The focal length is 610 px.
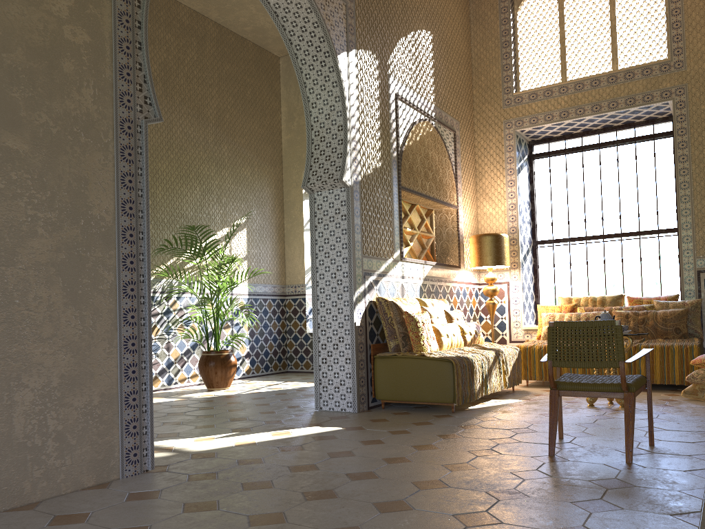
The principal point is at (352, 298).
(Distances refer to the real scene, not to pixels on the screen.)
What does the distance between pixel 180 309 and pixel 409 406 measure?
226 inches

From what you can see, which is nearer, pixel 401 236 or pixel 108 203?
pixel 108 203

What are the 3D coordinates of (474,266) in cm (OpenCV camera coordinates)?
(230, -60, 1154)

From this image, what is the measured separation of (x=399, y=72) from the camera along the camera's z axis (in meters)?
9.89

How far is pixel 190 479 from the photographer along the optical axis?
5038 mm

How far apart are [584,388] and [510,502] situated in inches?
71.4

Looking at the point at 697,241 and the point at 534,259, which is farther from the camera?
the point at 534,259

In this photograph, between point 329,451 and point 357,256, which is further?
point 357,256

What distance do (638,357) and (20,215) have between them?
515 cm

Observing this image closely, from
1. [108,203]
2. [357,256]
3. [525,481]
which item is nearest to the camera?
[525,481]

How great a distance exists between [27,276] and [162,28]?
31.1 feet

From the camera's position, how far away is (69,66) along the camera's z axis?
4.88 m

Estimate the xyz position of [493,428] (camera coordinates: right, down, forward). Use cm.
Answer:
(160, 146, 689)

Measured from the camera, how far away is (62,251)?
4.75 m

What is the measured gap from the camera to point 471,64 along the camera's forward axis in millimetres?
12742

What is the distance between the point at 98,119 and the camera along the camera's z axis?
508 cm

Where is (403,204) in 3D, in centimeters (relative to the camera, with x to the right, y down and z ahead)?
(86, -159, 1035)

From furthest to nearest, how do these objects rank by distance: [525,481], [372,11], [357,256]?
[372,11], [357,256], [525,481]

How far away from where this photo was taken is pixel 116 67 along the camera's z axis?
524 cm

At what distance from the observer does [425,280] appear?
10.4m

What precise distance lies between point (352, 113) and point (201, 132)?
5626 millimetres

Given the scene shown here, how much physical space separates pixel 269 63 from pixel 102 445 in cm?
1234

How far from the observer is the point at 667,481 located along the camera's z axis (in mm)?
4551
